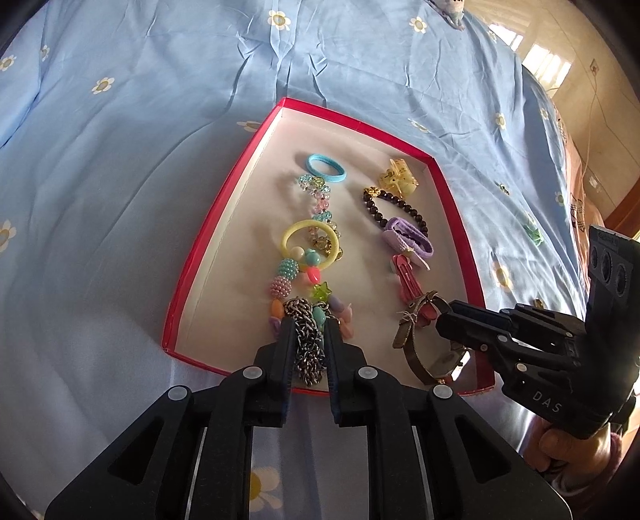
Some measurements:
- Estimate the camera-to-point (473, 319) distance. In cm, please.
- ~13.0 cm.
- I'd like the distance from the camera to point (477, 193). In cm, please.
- ~30.5 cm.
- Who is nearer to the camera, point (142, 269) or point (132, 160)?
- Point (142, 269).
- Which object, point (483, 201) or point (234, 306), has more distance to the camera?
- Point (483, 201).
